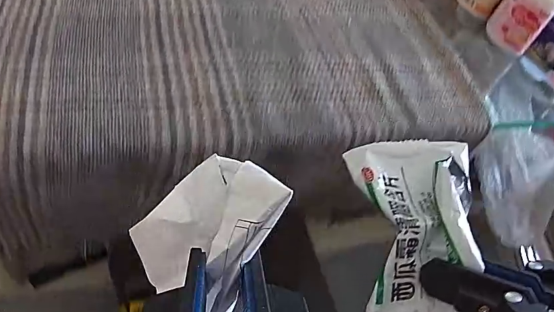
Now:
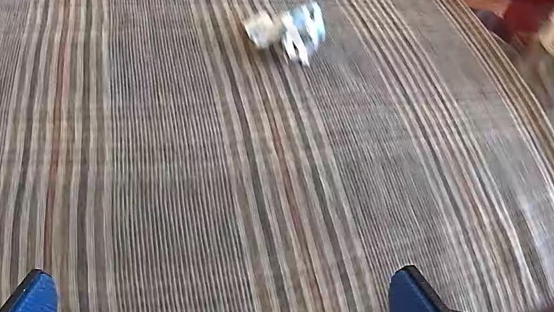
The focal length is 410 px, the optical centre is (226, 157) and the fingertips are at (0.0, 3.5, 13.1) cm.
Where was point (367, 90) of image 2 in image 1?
out of view
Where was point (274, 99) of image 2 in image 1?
out of view
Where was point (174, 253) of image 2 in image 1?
[93, 49]
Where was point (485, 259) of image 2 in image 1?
[346, 84]
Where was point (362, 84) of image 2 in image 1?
out of view
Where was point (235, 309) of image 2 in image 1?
[131, 80]
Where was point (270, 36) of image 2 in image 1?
out of view
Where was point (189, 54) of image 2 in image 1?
out of view
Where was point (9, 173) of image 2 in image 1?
out of view
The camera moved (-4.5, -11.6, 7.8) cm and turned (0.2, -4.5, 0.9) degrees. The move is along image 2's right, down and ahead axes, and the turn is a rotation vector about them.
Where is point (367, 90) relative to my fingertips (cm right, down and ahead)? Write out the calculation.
Match in image 1: out of view, so can't triangulate
Depth by eye ≈ 26.4 cm
Right of the camera ≈ 9.6 cm
Down from the camera ≈ -4.5 cm
From the fingertips = (right, down, depth) − fingertips = (9.6, -4.5, 26.4) − (0.0, 3.5, 13.1) = (9.6, -8.0, 13.3) cm
Between the fingers? no
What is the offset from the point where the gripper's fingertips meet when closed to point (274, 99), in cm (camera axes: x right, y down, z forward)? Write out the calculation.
Match in image 1: out of view, so can't triangulate
Depth by eye ≈ 24.7 cm
Right of the camera = (x − centre x) × depth / focal length = (274 − 226) × 24.7 / 410 = 2.9 cm
Down from the camera = (y − centre y) × depth / focal length = (99 − 157) × 24.7 / 410 = -3.5 cm
From the fingertips = (right, down, depth) − fingertips = (2.9, -3.5, 24.7) − (0.0, 3.5, 13.1) = (2.9, -7.0, 11.6) cm
Between the fingers? no
